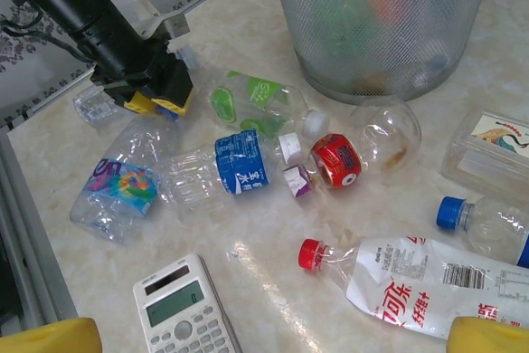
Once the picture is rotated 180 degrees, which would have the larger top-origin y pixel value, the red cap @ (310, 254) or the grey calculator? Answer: the red cap
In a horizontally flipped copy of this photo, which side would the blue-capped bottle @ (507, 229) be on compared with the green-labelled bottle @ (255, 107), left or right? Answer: left
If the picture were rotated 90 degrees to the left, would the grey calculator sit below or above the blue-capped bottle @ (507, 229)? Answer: below
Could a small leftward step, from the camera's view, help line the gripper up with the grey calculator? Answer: yes
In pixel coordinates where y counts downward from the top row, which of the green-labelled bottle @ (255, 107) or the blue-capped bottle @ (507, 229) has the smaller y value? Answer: the green-labelled bottle
